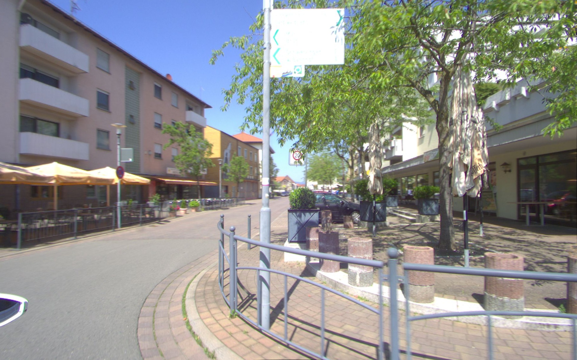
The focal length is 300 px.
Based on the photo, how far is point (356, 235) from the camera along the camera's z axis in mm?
8739

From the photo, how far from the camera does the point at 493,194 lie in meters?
13.2

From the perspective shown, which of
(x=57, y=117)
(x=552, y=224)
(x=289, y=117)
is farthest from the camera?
(x=57, y=117)

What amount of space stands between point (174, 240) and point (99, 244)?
2.24 metres

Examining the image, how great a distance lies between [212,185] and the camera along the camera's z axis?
141ft

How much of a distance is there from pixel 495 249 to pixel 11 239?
1402 centimetres

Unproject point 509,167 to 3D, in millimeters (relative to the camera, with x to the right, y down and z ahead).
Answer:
(9200, -717, 12304)

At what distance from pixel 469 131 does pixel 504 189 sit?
10.1 meters

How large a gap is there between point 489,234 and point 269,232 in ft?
23.3

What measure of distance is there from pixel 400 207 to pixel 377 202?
12.7 metres

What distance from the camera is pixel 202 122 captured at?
35738 mm

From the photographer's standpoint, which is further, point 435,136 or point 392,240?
point 435,136

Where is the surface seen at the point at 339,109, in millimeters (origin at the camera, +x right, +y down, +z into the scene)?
(745, -1083, 4333)

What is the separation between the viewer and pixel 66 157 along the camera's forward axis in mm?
18416

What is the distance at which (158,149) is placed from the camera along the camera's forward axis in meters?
28.5

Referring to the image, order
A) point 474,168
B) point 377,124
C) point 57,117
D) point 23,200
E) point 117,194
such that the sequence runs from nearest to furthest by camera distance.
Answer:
point 474,168
point 377,124
point 23,200
point 57,117
point 117,194

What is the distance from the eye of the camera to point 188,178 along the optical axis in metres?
33.7

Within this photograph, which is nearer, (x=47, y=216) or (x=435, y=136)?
(x=47, y=216)

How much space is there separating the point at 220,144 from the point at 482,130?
4057 cm

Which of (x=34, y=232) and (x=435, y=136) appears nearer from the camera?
(x=34, y=232)

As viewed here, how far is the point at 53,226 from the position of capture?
13.0 metres

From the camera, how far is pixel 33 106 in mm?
16782

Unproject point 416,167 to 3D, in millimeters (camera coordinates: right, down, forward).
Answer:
(8448, -1158, 19464)
